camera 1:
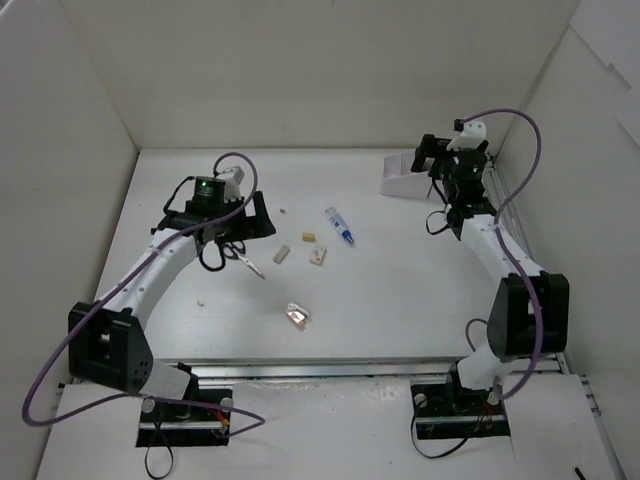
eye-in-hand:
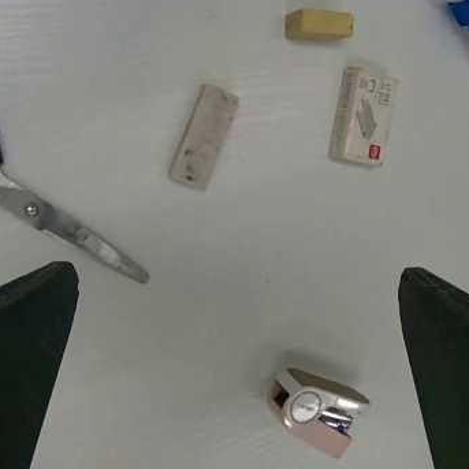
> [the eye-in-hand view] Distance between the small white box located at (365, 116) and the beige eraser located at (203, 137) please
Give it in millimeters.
around 98 millimetres
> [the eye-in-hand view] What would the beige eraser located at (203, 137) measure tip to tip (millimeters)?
around 55 millimetres
